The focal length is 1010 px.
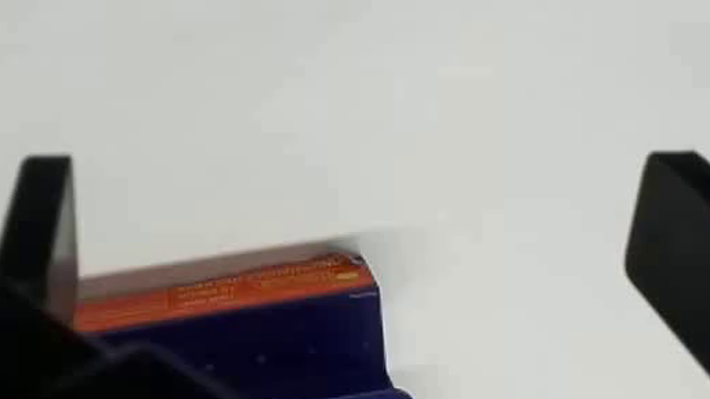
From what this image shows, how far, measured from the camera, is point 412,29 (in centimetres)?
40.3

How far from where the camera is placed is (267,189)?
412mm

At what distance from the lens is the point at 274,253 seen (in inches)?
16.68

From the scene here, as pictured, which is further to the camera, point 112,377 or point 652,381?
point 652,381

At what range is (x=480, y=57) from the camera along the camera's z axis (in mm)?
414

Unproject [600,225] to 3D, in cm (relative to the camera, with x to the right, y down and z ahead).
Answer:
(10.2, 1.1, 45.3)

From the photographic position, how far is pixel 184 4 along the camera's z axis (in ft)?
1.239

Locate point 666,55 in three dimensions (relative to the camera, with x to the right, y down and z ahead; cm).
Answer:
(12.3, -5.8, 43.1)

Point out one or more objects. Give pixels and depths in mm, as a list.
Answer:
- rack [264, 359]: 424 mm

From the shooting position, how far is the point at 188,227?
1.343 ft

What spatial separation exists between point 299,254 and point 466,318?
0.080 m

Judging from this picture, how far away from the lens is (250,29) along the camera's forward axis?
1.272 ft

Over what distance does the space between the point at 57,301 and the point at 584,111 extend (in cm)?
33.7

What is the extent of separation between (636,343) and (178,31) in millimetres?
248

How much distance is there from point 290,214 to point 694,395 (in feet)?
0.689

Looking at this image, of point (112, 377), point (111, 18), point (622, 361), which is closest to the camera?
point (112, 377)

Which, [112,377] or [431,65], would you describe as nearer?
[112,377]

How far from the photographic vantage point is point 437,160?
16.74 inches
